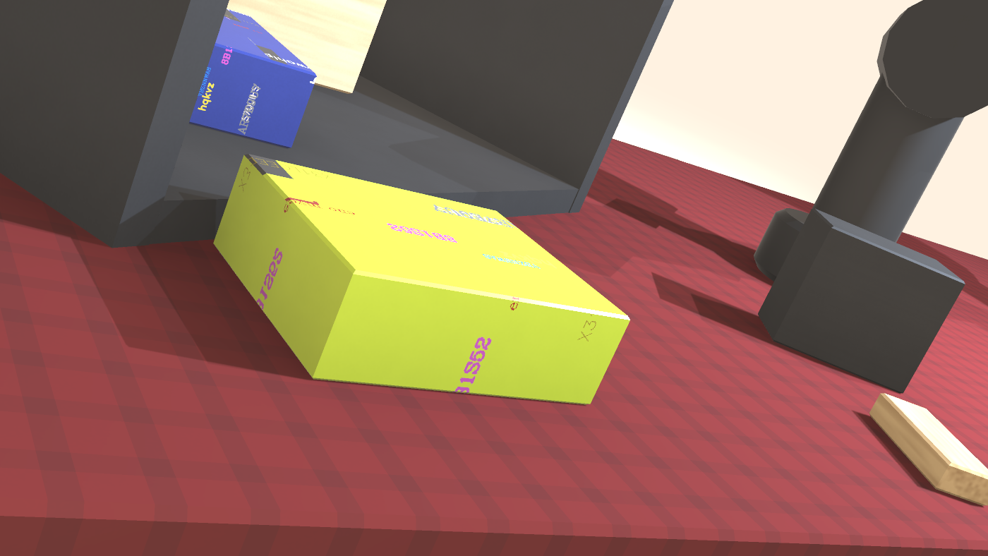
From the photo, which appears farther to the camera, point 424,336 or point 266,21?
point 266,21

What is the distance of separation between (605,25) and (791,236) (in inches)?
6.10

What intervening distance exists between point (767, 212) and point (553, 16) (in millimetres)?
361

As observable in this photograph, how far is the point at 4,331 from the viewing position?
0.715 ft

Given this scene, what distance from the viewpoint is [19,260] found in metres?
0.250

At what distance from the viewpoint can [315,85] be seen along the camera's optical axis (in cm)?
51.4

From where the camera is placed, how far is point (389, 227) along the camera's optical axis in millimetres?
288

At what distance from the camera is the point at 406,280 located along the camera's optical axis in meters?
0.254

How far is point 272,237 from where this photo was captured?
0.915ft

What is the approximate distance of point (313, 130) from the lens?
427mm

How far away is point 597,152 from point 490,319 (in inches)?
10.82

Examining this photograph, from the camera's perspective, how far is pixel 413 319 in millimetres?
260

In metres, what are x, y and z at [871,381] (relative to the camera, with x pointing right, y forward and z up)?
(0.163, 0.468, -0.045)

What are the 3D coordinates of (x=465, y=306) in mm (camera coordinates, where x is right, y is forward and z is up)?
(-7, 267, -7)

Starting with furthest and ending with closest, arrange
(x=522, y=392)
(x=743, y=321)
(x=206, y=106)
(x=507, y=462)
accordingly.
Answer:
(x=743, y=321) > (x=206, y=106) > (x=522, y=392) > (x=507, y=462)

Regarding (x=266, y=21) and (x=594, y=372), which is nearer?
(x=594, y=372)

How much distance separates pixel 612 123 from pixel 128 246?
0.983ft
